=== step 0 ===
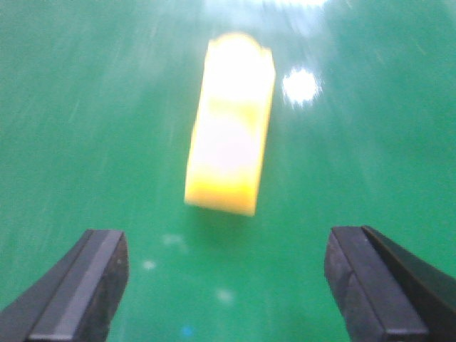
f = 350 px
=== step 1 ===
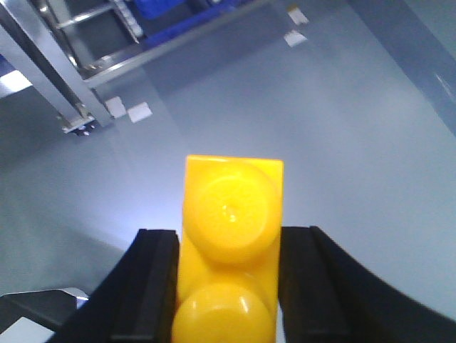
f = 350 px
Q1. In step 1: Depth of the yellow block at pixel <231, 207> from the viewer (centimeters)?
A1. The camera sees the yellow block at pixel <231, 207> at a depth of 10.7 centimeters.

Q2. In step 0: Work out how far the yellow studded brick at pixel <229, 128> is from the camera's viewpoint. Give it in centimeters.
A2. The z-distance from the camera to the yellow studded brick at pixel <229, 128> is 17.2 centimeters.

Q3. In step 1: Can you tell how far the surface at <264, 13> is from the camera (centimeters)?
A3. The camera is separated from the surface at <264, 13> by 132.0 centimeters.

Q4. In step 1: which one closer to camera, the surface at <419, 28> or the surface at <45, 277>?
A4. Of the surface at <419, 28> and the surface at <45, 277>, nearest the camera position is the surface at <45, 277>.

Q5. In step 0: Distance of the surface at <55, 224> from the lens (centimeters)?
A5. The distance between the lens and the surface at <55, 224> is 19.6 centimeters.

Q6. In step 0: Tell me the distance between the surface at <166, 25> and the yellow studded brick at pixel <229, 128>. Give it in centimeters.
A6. The surface at <166, 25> and the yellow studded brick at pixel <229, 128> sit about 8.2 centimeters from each other.

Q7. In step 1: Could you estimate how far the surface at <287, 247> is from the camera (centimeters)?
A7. The distance from the camera to the surface at <287, 247> comes out to 11.5 centimeters.

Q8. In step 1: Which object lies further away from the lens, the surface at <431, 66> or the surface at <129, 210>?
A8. Between the surface at <431, 66> and the surface at <129, 210>, the greater distance from the camera belongs to the surface at <431, 66>.

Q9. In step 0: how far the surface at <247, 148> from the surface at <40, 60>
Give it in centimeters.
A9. The surface at <247, 148> and the surface at <40, 60> sit about 13.4 centimeters from each other.

